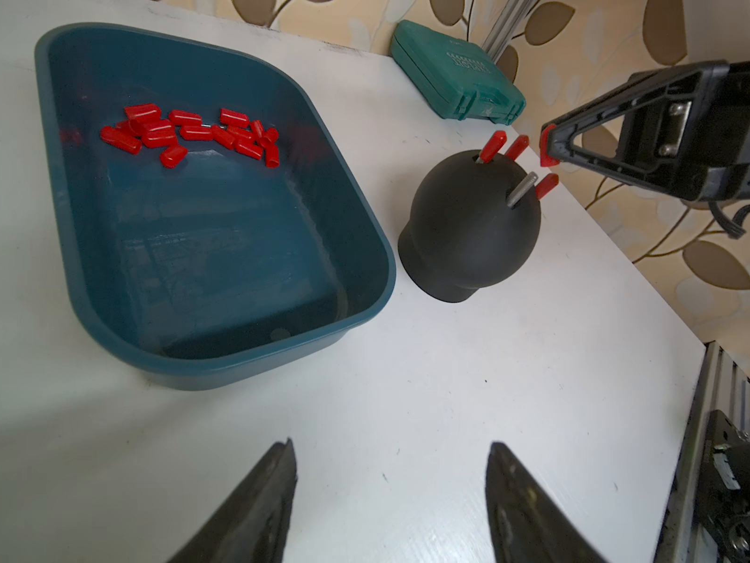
sideways alignment to the blue tray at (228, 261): Left: 0.122 metres
the blue tray forward separation from fingertips along the tool axis: 0.152 metres
